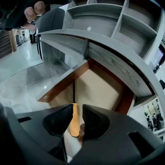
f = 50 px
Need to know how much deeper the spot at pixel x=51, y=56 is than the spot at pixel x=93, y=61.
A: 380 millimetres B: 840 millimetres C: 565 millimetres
A
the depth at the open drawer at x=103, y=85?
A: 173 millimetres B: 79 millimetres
A
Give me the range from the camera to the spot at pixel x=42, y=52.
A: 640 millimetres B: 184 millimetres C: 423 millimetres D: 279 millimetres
C
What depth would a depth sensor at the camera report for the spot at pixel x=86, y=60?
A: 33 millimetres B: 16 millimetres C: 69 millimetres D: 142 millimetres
D
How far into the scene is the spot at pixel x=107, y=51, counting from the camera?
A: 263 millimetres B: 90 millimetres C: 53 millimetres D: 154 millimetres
B
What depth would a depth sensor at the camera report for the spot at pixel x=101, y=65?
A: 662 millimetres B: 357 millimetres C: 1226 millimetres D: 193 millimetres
D
